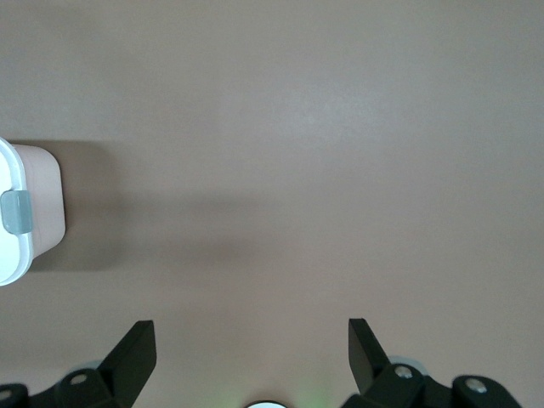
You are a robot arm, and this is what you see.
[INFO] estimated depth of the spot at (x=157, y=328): 67.1cm
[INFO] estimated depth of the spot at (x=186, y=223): 63.5cm
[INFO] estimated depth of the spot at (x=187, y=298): 66.1cm
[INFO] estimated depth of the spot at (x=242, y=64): 58.5cm
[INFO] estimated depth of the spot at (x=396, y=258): 64.8cm
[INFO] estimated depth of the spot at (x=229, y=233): 63.8cm
